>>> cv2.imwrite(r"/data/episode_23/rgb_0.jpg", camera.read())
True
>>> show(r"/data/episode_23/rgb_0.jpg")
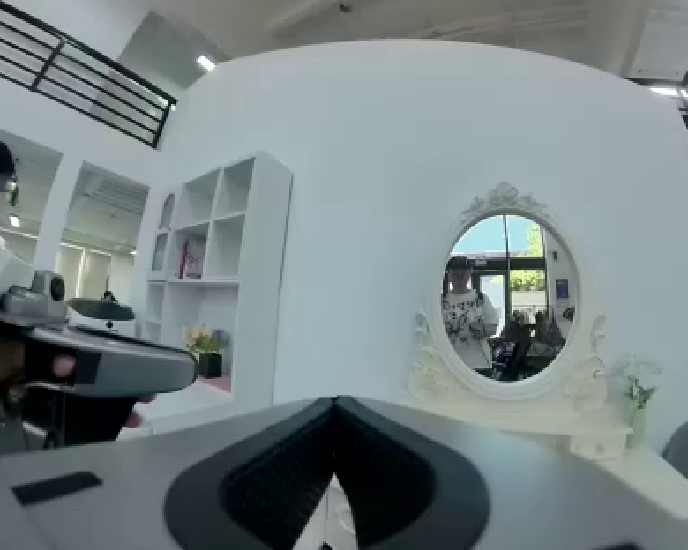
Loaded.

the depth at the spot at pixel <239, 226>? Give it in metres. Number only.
1.24
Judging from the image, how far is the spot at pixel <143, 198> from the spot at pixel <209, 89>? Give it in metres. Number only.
1.52
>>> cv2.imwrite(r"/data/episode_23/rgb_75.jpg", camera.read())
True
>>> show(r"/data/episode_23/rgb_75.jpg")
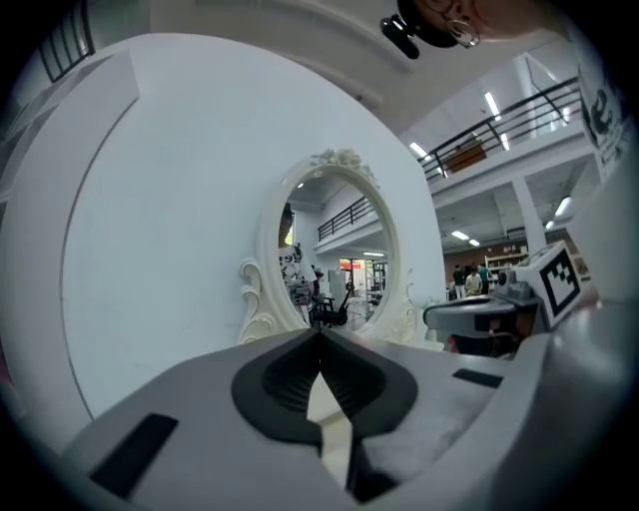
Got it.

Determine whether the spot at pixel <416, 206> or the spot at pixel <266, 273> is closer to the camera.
spot at pixel <266, 273>
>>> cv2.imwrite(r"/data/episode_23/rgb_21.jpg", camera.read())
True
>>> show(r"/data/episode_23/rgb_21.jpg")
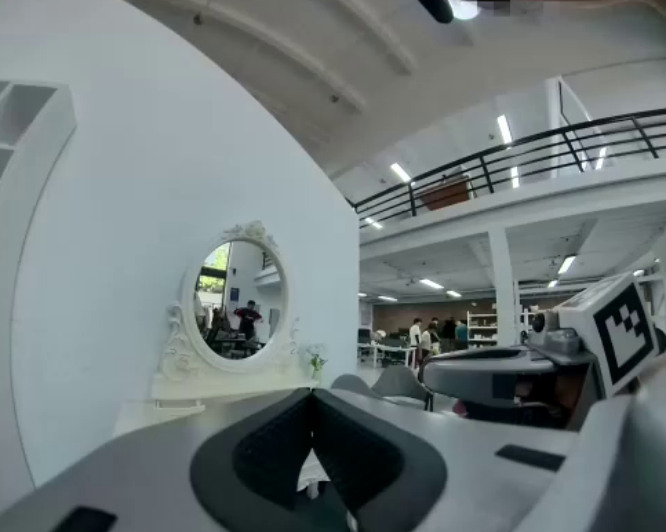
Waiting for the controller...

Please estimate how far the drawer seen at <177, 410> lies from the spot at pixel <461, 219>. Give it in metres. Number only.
3.52
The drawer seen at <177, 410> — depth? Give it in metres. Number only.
0.52
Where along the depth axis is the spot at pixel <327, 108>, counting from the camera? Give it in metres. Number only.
4.03
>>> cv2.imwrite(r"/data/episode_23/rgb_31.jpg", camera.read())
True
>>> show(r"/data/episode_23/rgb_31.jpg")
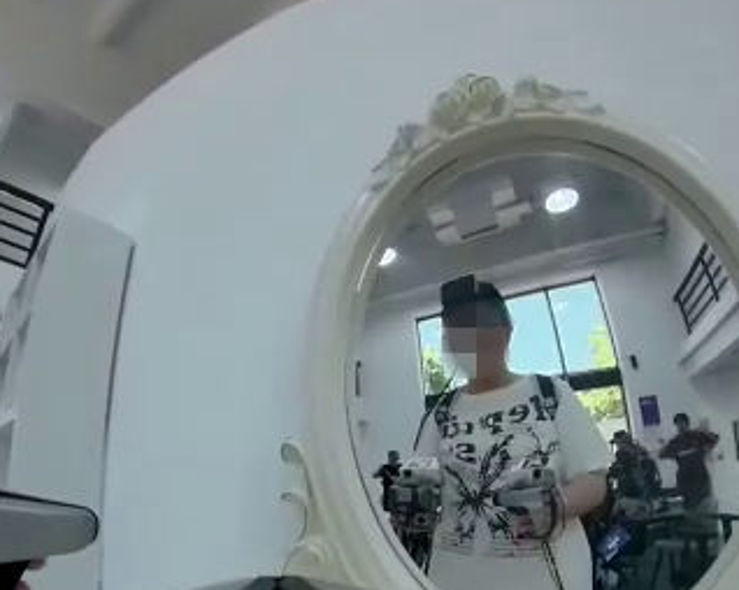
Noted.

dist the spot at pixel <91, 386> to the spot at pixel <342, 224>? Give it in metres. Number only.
0.80
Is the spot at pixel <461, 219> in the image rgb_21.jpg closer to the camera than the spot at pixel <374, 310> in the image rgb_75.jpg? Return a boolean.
False
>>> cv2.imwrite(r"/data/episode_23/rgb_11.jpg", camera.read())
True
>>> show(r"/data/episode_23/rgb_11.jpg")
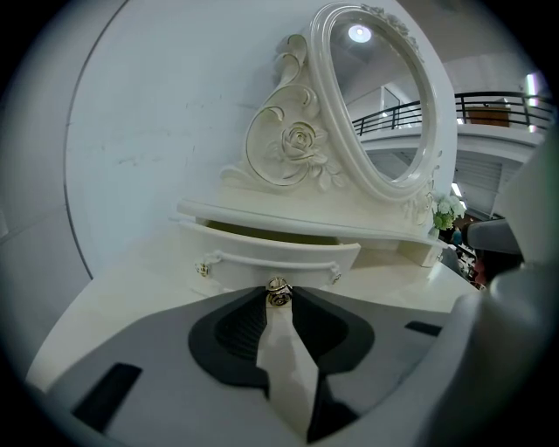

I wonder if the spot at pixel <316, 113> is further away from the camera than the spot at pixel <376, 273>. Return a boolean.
False
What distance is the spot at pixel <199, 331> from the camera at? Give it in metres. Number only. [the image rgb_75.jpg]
0.30
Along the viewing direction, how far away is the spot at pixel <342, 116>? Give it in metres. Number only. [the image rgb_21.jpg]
4.22
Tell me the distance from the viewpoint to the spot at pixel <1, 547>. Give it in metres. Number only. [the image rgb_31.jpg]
0.08
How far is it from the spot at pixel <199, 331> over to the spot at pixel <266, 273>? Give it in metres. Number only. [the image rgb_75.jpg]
0.24
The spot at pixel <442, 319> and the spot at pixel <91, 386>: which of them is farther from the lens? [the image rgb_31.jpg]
spot at pixel <91, 386>
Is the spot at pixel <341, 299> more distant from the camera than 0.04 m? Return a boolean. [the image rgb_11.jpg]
True
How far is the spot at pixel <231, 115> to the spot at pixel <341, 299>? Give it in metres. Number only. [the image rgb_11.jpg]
0.31
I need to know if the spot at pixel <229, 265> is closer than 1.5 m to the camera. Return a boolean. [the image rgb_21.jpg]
True
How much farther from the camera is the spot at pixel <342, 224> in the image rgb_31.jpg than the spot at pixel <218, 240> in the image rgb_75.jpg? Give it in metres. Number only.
0.16
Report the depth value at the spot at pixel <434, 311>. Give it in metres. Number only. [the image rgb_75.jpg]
0.15
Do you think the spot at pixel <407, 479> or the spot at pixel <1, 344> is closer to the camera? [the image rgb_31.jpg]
spot at pixel <407, 479>
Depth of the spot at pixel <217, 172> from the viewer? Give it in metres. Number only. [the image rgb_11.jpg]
0.23
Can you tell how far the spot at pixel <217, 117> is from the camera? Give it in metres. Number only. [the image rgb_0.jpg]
1.92
